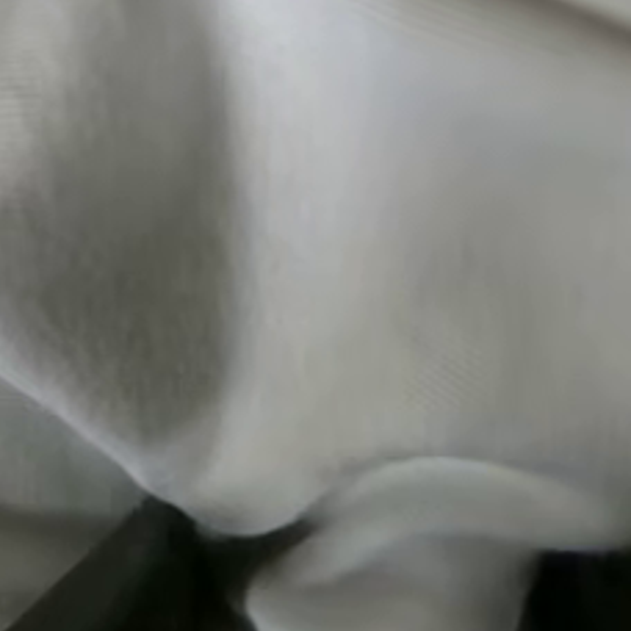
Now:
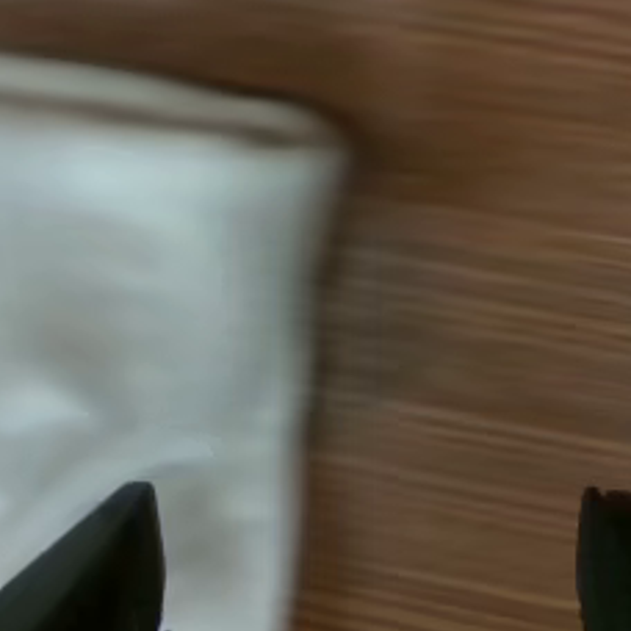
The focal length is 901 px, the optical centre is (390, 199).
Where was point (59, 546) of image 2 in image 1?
on the gripper
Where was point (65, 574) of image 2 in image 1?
on the gripper
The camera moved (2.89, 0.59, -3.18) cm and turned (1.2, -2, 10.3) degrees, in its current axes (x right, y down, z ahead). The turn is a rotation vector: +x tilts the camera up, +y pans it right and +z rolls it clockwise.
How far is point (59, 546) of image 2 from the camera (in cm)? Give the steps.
Match in image 1: it moves with the camera, so can't triangulate
Depth by eye: about 7.7 cm
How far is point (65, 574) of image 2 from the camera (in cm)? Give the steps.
Match in image 1: it moves with the camera, so can't triangulate
Depth by eye: about 7.1 cm
